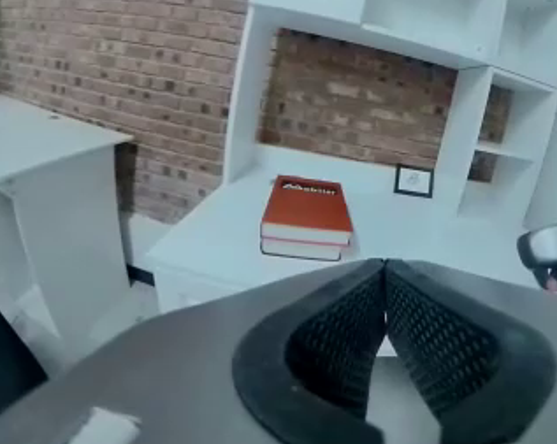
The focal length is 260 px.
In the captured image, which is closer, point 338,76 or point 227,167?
point 227,167

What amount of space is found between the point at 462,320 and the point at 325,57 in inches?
38.53

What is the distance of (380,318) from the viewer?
11.2 centimetres

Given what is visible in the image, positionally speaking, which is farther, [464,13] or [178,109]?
[178,109]

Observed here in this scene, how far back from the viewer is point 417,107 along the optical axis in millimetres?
836

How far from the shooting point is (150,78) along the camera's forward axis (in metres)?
1.012

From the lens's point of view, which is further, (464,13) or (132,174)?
(132,174)

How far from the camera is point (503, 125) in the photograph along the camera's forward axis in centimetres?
76.6

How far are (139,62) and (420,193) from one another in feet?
4.053

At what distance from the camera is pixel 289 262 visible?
534mm

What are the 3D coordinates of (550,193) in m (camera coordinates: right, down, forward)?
(1.151, -0.026, 0.785)

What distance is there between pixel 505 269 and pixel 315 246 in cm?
45.2

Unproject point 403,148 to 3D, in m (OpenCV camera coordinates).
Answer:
(0.469, -0.268, 0.923)

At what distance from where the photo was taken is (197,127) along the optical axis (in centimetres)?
106.3

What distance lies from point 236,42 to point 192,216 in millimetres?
673

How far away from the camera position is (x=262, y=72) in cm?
81.1

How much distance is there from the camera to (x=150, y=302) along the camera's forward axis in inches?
53.92

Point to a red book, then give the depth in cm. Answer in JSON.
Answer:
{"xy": [306, 209], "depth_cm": 55.6}

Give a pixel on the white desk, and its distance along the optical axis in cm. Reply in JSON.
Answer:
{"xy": [225, 251], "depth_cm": 54.6}
